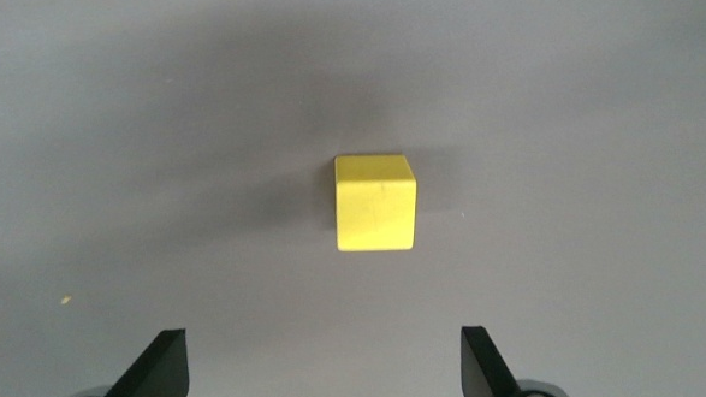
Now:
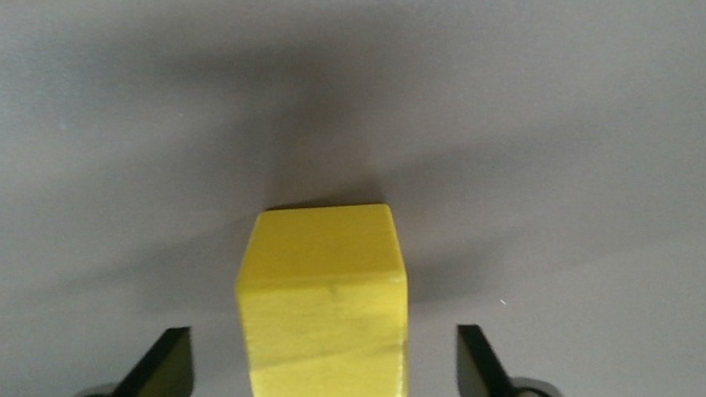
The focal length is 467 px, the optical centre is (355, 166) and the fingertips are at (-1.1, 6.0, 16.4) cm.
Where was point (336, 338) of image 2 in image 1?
[382, 212]
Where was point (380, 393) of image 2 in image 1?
[400, 244]
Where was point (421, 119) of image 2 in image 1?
[425, 112]
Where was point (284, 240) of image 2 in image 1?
[354, 167]
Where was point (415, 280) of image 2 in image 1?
[416, 199]
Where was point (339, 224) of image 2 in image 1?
[381, 162]
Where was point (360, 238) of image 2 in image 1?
[392, 167]
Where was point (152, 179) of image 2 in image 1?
[261, 134]
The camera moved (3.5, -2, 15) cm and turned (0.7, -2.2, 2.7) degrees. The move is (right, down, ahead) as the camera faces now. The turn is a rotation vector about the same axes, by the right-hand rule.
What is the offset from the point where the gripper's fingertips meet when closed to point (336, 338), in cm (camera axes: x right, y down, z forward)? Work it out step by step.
Same point in image 1: (382, 212)
Lens distortion: small
Corrected for the turn = (382, 212) rotated by (-0.7, 2.2, -2.7) degrees = (402, 216)
Shift in y = 216 - 338 = -122 px
Pixels from centre = 216 - 166 = 50 px
Depth = (focal length × move down - pixels from centre × move ahead) / shift = (467 × (-2) - 50 × 15) / (-122) = (-934 - 750) / (-122) = -1684 / (-122) = 13.8 cm
Right of the camera = (x - centre x) × depth / focal length = (336 - 355) × 13.8 / 467 = -0.6 cm
Down from the camera = (y - centre y) × depth / focal length = (338 - 166) × 13.8 / 467 = 5.1 cm
From the fingertips = (right, down, depth) - fingertips = (-0.6, 5.1, 13.8) - (-1.1, 6.0, 16.4) = (0.5, -0.9, -2.6) cm
Between the fingers? maybe
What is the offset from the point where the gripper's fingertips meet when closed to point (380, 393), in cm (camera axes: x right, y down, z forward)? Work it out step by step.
Same point in image 1: (400, 244)
Lens distortion: small
Corrected for the turn = (400, 244) rotated by (-0.7, 2.2, -2.7) degrees = (422, 248)
Shift in y = 248 - 393 = -145 px
Pixels from centre = 248 - 166 = 82 px
Depth = (focal length × move down - pixels from centre × move ahead) / shift = (467 × (-2) - 82 × 15) / (-145) = (-934 - 1230) / (-145) = -2164 / (-145) = 14.9 cm
Right of the camera = (x - centre x) × depth / focal length = (380 - 355) × 14.9 / 467 = 0.8 cm
Down from the camera = (y - centre y) × depth / focal length = (393 - 166) × 14.9 / 467 = 7.2 cm
From the fingertips = (right, down, depth) - fingertips = (0.8, 7.2, 14.9) - (-1.1, 6.0, 16.4) = (1.9, 1.2, -1.5) cm
Between the fingers? maybe
